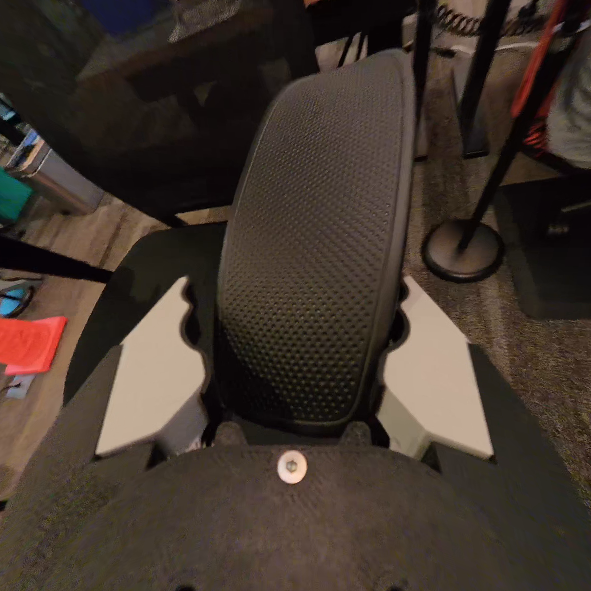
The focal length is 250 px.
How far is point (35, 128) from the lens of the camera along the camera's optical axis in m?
0.391

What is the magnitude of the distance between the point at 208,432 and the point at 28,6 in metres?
0.500

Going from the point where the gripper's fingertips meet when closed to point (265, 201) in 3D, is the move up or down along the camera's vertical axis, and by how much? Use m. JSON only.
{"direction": "up", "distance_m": 0.030}

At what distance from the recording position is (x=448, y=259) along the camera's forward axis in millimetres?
848

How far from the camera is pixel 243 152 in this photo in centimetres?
37.7

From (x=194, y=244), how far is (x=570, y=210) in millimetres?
1029

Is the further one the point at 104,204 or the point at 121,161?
the point at 104,204

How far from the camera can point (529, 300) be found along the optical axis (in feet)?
2.441

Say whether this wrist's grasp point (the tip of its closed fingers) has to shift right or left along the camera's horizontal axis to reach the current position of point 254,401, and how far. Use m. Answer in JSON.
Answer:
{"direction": "left", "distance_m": 0.018}

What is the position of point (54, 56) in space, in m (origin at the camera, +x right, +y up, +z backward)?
(-0.306, 0.302, -0.314)

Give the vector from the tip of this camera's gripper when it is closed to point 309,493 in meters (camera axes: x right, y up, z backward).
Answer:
(0.002, -0.051, 0.107)

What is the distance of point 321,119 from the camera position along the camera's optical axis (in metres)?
0.121

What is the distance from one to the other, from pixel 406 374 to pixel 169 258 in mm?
546

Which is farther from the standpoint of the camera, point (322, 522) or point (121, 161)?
point (121, 161)

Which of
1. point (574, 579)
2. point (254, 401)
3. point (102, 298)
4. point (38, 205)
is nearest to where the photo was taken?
point (574, 579)

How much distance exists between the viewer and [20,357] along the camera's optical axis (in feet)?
4.052

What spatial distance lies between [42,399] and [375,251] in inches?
70.00

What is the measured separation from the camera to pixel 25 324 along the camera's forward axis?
1.270m

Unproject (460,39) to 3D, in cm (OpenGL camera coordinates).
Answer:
(83.1, 128.8, -124.9)

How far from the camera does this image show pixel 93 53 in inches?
12.12

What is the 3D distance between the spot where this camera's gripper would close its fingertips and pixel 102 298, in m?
0.527

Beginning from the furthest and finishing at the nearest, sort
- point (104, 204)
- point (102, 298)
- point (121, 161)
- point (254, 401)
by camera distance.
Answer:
point (104, 204)
point (102, 298)
point (121, 161)
point (254, 401)

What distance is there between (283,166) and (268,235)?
0.037 metres

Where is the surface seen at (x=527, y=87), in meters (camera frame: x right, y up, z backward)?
(0.835, 0.751, -0.894)

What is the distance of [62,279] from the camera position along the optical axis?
1.545 meters

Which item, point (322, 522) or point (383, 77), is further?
point (383, 77)

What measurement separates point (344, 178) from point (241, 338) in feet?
0.270
